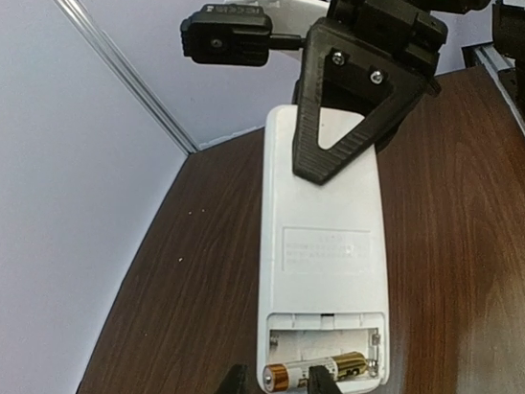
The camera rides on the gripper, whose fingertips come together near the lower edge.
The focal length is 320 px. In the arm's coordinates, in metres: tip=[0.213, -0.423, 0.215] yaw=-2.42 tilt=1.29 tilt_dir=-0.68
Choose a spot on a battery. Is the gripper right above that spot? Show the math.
Battery: pixel (291, 375)
Going straight down, the gripper lands at: (303, 390)
Gap right in the picture ≈ -0.003 m
Gap up in the picture ≈ 0.007 m
Picture right, in the arm's axes = (cos(yaw), sin(yaw)) = (cos(-2.42), sin(-2.42)) = (-0.751, -0.661)
Picture up, in the arm's axes = (-sin(yaw), cos(yaw)) = (0.661, -0.751)
Move = gap right × picture right + gap up × picture up = -0.003 × (-0.751, -0.661) + 0.007 × (0.661, -0.751) = (0.007, -0.003) m
Target = tip + move = (0.213, -0.423) + (0.007, -0.003) = (0.220, -0.426) m
Length of the move = √(0.007² + (-0.003)²) = 0.008 m
Lined up (within 0.02 m)? 0.008 < 0.02, so yes
